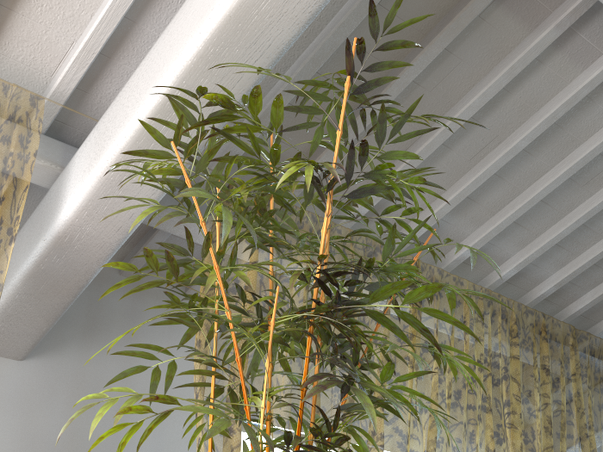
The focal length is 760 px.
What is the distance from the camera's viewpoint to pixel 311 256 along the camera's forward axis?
7.85 feet

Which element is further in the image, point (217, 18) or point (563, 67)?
point (563, 67)

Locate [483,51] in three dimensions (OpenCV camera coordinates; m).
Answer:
(0.84, -0.81, 3.59)

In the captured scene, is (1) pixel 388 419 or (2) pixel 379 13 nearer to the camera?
(2) pixel 379 13

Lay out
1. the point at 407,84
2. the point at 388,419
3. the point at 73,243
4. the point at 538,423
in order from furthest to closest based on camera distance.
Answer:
1. the point at 538,423
2. the point at 388,419
3. the point at 407,84
4. the point at 73,243

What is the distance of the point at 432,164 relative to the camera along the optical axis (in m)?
4.09

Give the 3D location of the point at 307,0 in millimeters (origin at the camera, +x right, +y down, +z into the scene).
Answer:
(18, -746, 2535)

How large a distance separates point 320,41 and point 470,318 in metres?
6.47

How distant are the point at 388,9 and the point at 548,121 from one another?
3.75 feet

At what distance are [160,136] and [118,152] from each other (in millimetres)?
586

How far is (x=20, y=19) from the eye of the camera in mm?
2994

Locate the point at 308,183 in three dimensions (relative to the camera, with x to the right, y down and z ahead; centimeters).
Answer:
(2, -11, 204)

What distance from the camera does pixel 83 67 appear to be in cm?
314

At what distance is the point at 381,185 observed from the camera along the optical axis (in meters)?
2.27

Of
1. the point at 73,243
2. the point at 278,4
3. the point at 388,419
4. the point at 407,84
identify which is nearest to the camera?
the point at 278,4

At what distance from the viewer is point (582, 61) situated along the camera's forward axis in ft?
12.3

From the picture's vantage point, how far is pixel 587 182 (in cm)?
445

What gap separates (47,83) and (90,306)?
1.29 m

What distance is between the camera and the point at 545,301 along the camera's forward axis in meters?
5.33

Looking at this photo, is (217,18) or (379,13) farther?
(379,13)

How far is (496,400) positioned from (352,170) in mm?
7768

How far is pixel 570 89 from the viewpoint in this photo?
3838mm

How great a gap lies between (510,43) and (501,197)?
3.53ft
